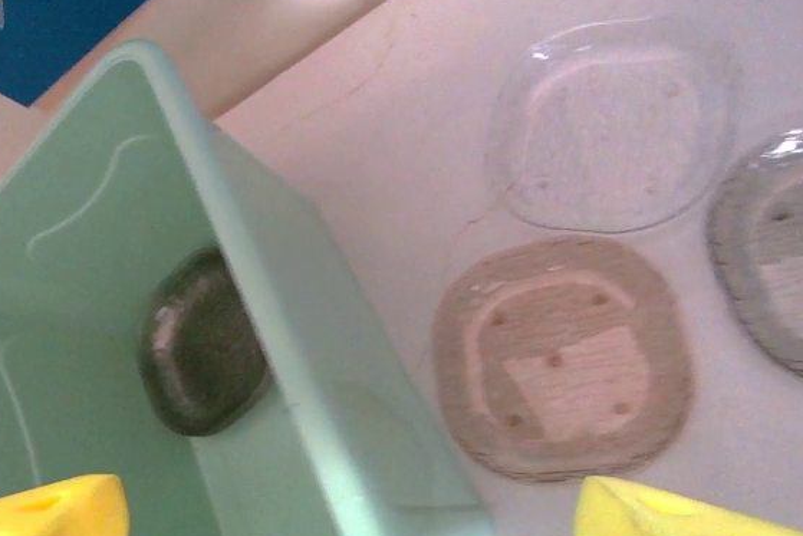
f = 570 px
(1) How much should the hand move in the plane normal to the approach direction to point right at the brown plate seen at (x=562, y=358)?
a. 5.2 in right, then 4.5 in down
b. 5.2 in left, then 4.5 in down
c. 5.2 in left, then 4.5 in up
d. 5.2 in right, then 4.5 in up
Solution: a
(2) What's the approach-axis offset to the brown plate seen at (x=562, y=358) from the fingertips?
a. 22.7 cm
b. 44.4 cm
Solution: a
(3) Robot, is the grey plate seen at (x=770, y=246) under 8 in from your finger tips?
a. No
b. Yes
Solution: a
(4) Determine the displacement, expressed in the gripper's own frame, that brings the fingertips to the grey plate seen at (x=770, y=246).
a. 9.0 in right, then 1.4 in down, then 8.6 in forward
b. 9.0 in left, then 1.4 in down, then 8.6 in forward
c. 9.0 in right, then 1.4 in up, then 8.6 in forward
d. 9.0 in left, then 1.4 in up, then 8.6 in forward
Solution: a
